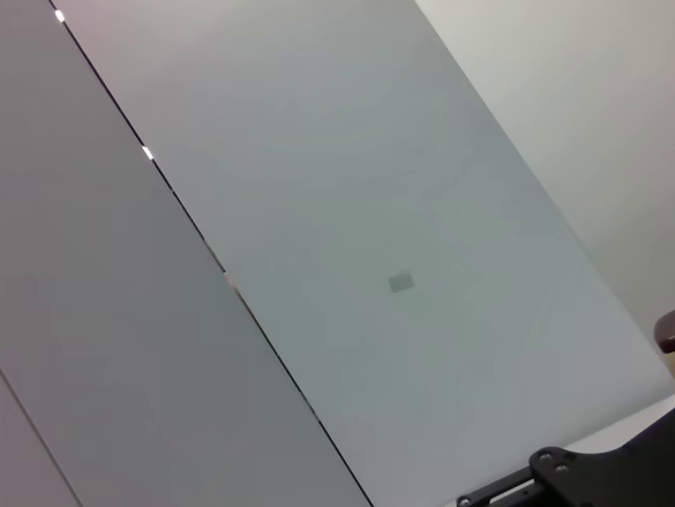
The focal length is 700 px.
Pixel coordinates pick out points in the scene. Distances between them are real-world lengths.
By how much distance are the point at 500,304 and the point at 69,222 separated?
513 mm

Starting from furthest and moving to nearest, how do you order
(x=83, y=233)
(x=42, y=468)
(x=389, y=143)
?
(x=389, y=143) → (x=83, y=233) → (x=42, y=468)

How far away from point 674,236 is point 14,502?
1.152m

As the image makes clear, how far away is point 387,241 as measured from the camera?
2.959 ft

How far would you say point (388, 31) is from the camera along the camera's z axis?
86.9cm

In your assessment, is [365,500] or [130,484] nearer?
[130,484]

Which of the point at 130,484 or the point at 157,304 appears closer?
the point at 130,484

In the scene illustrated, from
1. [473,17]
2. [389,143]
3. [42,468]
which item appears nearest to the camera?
[42,468]

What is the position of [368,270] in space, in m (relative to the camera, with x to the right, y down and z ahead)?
(0.041, 0.023, 0.914)

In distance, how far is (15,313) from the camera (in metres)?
0.640

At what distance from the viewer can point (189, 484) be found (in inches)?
27.45

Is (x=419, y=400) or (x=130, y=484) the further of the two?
(x=419, y=400)

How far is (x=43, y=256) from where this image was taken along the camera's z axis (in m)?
0.706

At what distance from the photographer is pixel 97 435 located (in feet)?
2.091

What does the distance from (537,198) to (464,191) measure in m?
0.085

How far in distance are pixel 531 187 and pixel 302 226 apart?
0.293 metres

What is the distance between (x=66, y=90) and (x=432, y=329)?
1.820 feet

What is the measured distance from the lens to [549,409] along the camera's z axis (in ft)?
2.864

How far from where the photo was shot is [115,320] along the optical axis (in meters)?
0.741

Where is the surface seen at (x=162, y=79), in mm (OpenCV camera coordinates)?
(-238, -237, 958)

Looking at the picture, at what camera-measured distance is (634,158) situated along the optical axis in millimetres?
1290

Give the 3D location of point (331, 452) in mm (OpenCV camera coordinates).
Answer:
(-8, 265, 938)

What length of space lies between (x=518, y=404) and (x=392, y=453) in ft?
0.587
